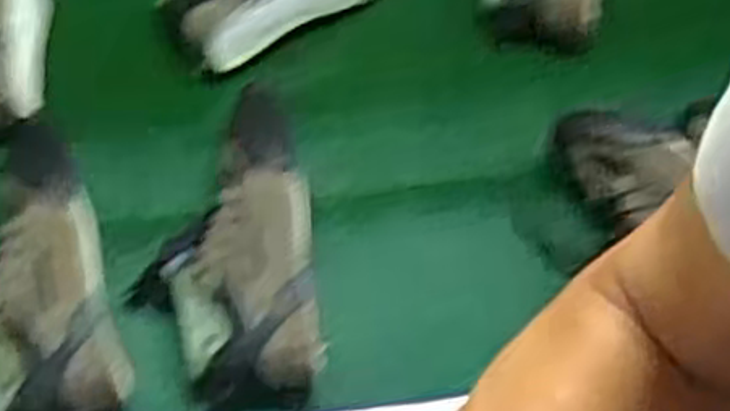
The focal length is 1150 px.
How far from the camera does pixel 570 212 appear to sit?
1.091 m

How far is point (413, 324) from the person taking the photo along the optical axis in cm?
103.8

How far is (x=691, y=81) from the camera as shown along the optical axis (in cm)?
120.3

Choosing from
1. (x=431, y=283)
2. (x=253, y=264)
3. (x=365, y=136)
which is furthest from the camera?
(x=365, y=136)

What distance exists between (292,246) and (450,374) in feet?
0.626

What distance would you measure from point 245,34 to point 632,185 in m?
0.396

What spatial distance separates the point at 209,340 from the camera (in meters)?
0.915

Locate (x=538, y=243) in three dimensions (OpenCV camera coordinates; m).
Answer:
(0.158, 0.036, 1.082)

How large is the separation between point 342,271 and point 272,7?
28.9cm

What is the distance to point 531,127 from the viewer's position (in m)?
1.244

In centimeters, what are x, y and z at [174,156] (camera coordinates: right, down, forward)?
(-18.7, -4.9, 112.3)

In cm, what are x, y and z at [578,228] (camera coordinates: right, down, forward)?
(19.5, 2.2, 109.1)

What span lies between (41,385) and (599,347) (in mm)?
568

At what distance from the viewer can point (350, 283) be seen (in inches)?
40.78

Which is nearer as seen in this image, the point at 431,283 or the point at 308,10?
the point at 431,283

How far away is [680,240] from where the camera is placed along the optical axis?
44.8cm

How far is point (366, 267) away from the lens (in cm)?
104.3

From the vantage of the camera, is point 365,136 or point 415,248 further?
point 365,136

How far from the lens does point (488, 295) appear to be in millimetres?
1064

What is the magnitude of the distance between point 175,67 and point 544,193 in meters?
0.373

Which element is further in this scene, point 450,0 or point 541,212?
point 450,0

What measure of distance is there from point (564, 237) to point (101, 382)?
45.1 centimetres

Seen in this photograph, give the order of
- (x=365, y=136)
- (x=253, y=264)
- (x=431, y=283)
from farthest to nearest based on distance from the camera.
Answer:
(x=365, y=136)
(x=431, y=283)
(x=253, y=264)
